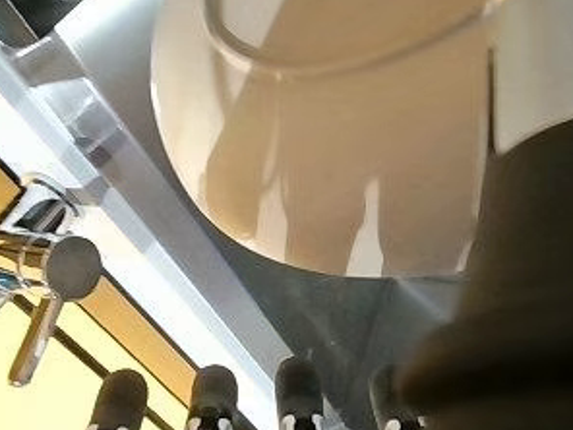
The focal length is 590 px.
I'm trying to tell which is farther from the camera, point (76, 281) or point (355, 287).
point (355, 287)
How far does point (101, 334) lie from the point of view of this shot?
approx. 48.6 cm
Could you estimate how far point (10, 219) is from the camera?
approx. 37.1 cm
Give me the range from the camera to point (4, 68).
approx. 34.8 cm
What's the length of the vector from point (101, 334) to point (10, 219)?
approx. 15.3 cm
